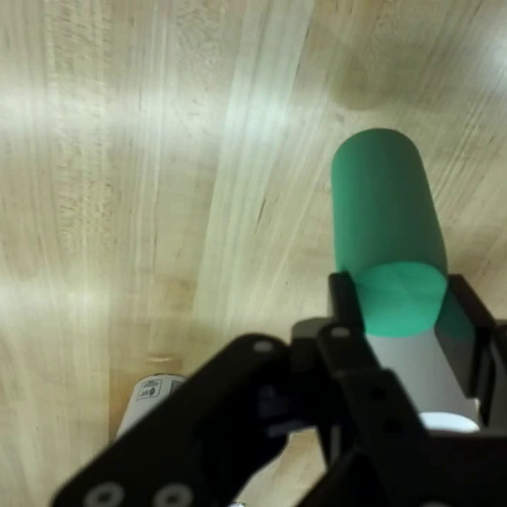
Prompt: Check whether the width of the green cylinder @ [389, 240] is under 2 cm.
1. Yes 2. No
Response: 2

